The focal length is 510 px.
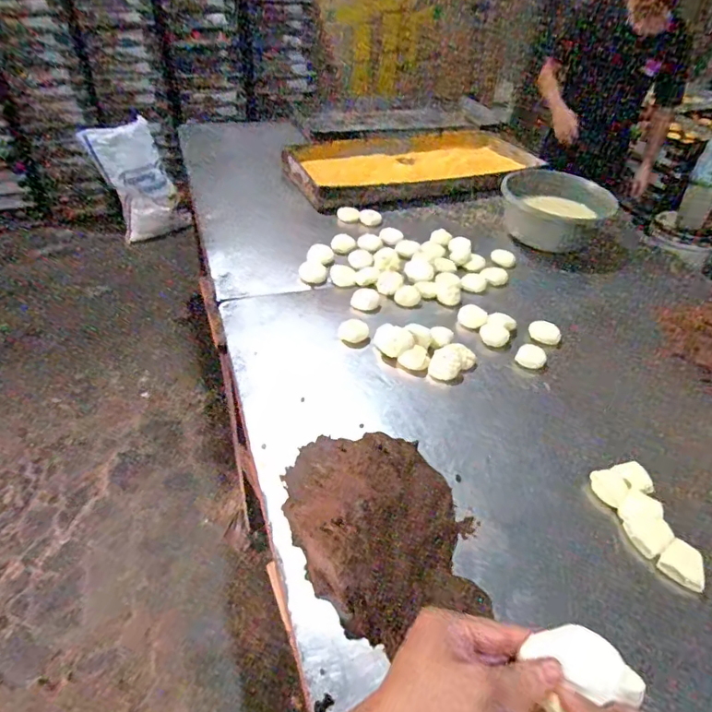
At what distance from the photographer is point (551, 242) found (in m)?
1.367

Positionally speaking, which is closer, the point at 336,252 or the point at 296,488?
the point at 296,488

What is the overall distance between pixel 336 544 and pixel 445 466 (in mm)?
245

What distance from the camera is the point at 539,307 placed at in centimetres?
113.6

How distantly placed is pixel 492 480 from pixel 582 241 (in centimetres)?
82.8

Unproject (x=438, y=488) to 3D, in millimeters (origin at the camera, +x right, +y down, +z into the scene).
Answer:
(115, 185, 719)

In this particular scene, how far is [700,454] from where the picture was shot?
872 mm

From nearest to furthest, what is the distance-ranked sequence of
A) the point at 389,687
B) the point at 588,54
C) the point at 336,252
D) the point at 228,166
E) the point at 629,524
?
the point at 389,687 < the point at 629,524 < the point at 336,252 < the point at 228,166 < the point at 588,54

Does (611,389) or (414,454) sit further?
(611,389)

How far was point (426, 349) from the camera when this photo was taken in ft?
3.190

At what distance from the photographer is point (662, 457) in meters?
0.877

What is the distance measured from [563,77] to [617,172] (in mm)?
456

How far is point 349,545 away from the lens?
62.9 cm

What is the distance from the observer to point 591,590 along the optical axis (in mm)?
681

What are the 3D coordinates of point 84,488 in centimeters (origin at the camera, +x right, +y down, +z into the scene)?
(-26.5, 12.9, 50.2)

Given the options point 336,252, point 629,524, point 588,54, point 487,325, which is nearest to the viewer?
point 629,524

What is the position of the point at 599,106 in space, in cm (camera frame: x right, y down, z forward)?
(100.1, -102.8, 212.1)

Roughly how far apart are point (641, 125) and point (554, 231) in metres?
1.160

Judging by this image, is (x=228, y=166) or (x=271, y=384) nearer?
(x=271, y=384)

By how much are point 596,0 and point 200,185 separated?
1.841 metres

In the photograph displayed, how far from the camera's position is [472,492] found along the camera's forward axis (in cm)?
77.8

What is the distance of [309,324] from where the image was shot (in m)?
1.087

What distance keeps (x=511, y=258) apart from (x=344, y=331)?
20.71 inches
